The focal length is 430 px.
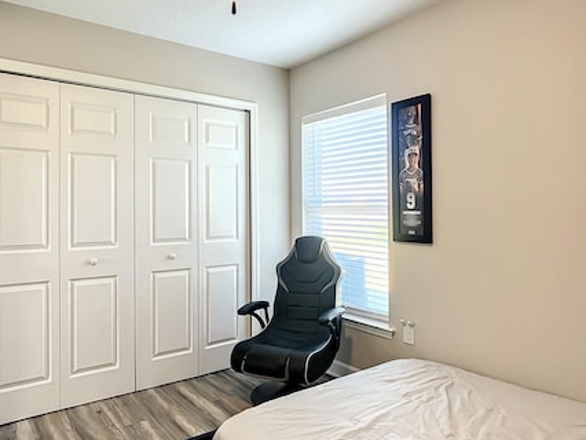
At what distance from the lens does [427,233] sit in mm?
2779

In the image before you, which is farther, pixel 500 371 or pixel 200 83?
pixel 200 83

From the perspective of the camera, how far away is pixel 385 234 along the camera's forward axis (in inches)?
122

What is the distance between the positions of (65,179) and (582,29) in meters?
3.10

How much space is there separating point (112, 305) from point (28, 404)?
759mm

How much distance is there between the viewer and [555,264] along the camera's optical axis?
7.19 feet

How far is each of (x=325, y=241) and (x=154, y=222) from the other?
1307 mm

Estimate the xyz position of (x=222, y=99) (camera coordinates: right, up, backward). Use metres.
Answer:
(-0.59, 1.00, -3.52)

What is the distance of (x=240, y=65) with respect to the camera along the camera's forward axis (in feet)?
12.0

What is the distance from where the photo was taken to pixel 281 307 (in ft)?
10.9

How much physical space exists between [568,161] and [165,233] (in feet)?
8.68

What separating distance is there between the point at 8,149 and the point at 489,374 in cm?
318

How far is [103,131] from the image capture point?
301cm

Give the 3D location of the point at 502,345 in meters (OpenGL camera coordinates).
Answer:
(1.16, -0.69, -2.42)

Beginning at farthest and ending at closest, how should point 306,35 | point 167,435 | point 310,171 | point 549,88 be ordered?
point 310,171 > point 306,35 > point 167,435 > point 549,88

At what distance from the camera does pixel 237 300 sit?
3704 mm

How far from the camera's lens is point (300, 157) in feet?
12.6

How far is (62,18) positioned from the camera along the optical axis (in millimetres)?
2821

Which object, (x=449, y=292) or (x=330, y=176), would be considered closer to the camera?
(x=449, y=292)

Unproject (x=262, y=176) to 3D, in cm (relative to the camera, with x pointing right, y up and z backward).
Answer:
(-27, 39, -378)

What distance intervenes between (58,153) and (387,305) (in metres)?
2.49

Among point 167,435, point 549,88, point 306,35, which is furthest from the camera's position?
point 306,35

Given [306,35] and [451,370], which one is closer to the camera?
[451,370]
